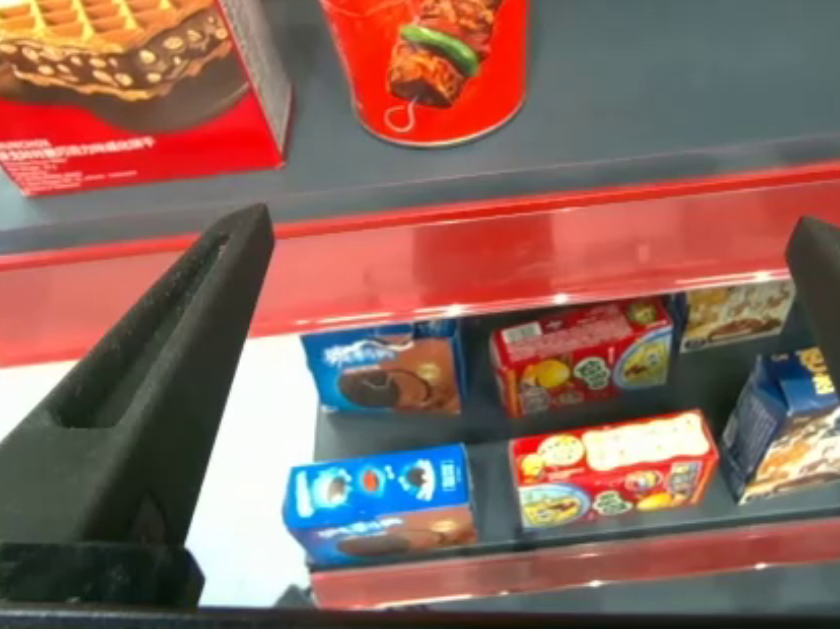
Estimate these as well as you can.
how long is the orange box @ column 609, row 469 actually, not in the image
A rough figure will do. Based on the photo, the length of the orange box @ column 609, row 469 is estimated at 14 cm.
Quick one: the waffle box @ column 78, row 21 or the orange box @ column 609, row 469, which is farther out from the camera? Ranking the orange box @ column 609, row 469 and the waffle box @ column 78, row 21 by depth, the farther comes out as the orange box.
